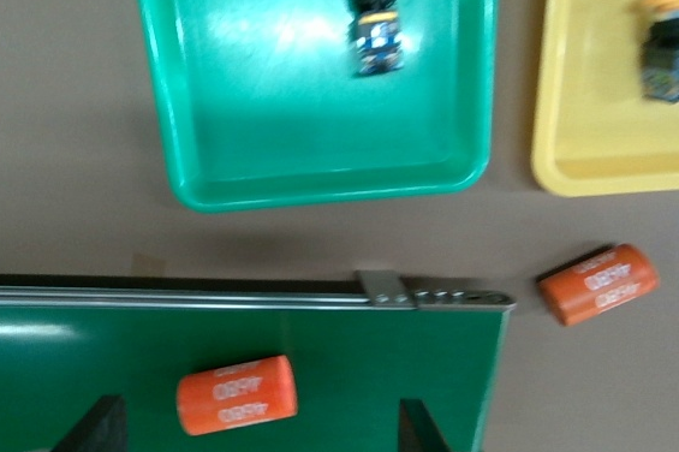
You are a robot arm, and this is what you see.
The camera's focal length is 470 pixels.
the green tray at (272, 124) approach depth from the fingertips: 9.0 inches.
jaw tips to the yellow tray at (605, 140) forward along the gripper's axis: 9.2 inches.
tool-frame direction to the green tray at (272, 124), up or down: Up.
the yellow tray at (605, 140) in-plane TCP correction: 10.6 inches right; 4.6 inches up.
